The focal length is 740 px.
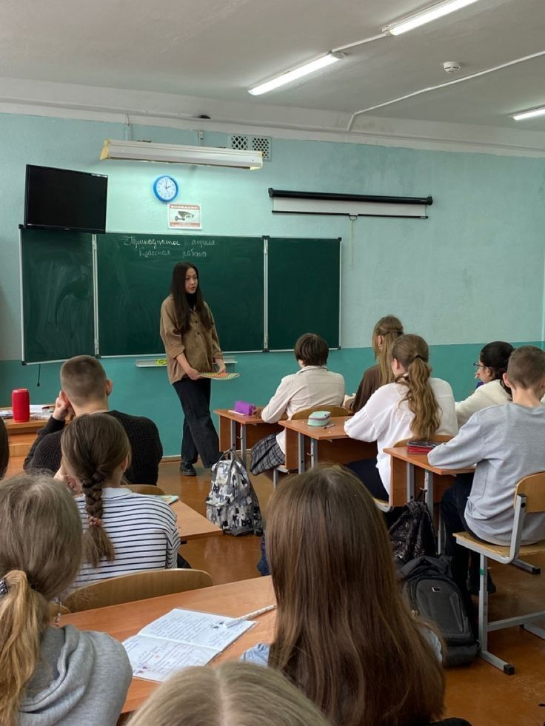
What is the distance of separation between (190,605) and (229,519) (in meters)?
2.73

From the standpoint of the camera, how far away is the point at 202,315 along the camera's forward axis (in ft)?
20.0

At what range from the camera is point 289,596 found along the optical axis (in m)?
1.34

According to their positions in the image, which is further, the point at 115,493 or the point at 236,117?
the point at 236,117

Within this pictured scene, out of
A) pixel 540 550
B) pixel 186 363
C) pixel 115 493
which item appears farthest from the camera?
pixel 186 363

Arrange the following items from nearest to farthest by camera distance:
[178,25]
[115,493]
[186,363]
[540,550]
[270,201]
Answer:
[115,493] → [540,550] → [178,25] → [186,363] → [270,201]

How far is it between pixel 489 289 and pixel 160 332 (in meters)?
3.81

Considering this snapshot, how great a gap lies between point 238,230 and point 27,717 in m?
6.01

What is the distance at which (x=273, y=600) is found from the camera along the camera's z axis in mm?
1998

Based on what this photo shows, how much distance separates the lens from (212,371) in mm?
6195

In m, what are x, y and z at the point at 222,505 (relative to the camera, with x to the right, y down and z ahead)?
(-0.31, 0.89, 4.66)

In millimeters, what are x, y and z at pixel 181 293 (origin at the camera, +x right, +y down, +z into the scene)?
(-726, -552, 5910)

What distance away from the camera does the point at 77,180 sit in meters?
5.93

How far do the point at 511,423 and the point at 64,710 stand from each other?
2297mm

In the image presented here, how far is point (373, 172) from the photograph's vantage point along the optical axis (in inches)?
292

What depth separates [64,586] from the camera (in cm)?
138

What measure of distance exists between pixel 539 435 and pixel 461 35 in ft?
10.1

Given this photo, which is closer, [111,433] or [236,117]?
[111,433]

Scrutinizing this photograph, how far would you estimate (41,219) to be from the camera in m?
5.76

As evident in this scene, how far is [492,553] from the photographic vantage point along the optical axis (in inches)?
120

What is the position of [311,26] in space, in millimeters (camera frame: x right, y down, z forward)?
(247, -2139, 4730)

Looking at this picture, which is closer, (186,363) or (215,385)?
(186,363)

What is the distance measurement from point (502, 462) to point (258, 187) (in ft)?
14.9
